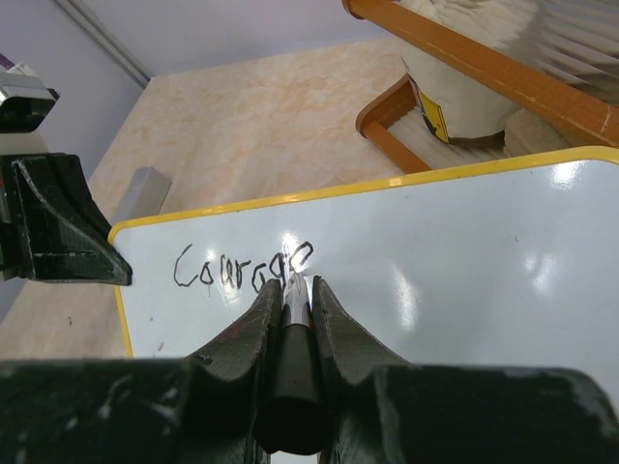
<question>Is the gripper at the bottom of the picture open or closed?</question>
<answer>Closed, or nearly so, around a slim object.</answer>
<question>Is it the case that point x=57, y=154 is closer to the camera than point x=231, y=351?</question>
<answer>no</answer>
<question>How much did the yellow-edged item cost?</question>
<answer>The photo can't tell me its price.</answer>
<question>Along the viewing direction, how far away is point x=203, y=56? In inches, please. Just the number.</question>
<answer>29</answer>
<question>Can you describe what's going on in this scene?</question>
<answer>A robot gripper is seen from its wrist camera in front of a white board with a yellow edge, where a word resembling "Courage" is handwritten in dark strokes. Another black gripper is at the left edge of the board. Behind it are a tan surface and a brown-framed piece of furniture with something pale on it.</answer>
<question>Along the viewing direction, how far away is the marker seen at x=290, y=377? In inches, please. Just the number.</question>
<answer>3</answer>
